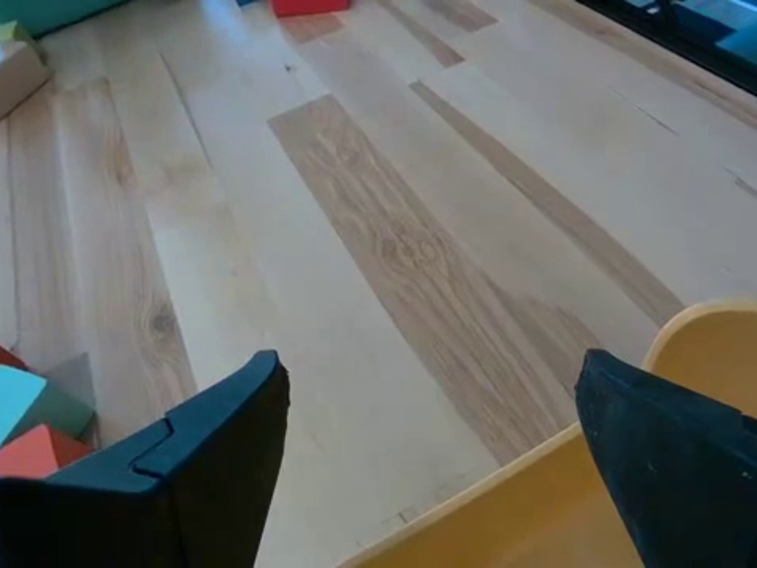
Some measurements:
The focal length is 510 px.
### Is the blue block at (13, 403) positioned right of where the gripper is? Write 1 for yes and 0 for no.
0

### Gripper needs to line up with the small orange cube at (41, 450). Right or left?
Left

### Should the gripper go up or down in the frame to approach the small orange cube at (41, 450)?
Down

